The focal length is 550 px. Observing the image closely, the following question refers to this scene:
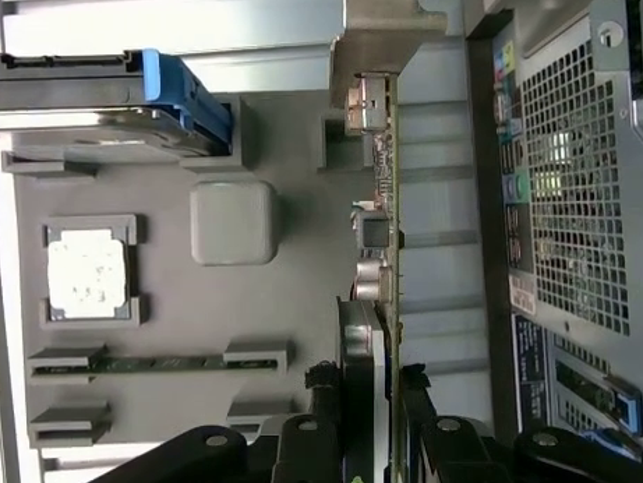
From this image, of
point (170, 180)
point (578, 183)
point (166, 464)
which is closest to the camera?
point (166, 464)

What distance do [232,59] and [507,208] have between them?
18.6cm

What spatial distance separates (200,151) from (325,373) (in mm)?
162

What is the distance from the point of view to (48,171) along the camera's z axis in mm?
289

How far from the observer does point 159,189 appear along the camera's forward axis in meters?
0.33

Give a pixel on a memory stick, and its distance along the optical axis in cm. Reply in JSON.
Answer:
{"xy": [158, 363], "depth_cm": 32.2}

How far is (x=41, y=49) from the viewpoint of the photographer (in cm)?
33.2

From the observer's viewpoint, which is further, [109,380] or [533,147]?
[109,380]

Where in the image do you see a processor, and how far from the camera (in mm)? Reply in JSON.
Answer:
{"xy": [88, 271], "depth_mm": 316}

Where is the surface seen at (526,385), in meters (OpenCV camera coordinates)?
(0.121, 0.085, 0.322)

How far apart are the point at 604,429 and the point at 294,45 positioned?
0.26 m

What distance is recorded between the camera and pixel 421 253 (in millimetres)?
336

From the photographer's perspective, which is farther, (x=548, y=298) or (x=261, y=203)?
(x=548, y=298)

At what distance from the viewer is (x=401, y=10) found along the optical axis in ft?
0.41

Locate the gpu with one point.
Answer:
(384, 198)

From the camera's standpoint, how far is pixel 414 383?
0.474ft

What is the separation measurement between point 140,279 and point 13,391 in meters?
0.11

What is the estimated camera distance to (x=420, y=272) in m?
0.34

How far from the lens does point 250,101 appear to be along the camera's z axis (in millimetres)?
325

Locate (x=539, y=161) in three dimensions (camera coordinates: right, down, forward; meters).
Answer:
(0.106, -0.039, 0.263)
